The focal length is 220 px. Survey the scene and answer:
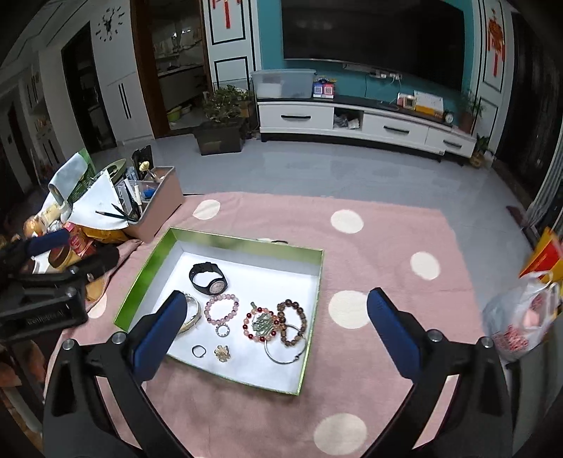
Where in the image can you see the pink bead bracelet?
[221,310]

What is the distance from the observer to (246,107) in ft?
5.447

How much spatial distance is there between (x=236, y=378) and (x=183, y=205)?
430mm

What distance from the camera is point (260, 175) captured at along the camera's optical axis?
1.419 meters

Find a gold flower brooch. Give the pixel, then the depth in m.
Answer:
[222,352], 0.265 m

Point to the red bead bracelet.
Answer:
(260, 323)

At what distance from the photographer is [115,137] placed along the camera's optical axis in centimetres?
220.4

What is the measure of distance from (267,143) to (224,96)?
0.578 metres

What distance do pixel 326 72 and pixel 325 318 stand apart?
192.9cm

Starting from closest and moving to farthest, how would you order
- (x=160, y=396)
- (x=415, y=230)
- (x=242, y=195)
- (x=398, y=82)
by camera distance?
1. (x=160, y=396)
2. (x=415, y=230)
3. (x=242, y=195)
4. (x=398, y=82)

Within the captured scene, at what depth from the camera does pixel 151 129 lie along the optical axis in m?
2.112

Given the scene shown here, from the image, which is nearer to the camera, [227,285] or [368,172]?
[227,285]

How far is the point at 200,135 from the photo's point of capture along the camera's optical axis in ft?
5.213

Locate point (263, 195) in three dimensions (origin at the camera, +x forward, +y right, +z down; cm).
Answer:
(51.7, -3.6, -8.0)

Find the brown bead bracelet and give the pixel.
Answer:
[291, 322]

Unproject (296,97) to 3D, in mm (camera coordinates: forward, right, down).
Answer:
(1465, 140, -1025)

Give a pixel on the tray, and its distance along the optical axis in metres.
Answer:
(225, 237), 0.343 metres

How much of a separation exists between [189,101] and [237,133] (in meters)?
2.186

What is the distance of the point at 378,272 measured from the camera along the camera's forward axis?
0.360 m

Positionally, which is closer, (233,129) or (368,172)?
(368,172)

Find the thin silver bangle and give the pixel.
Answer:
(285,345)

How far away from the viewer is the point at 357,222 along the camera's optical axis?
45.0cm

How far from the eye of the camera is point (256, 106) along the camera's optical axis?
1.655m
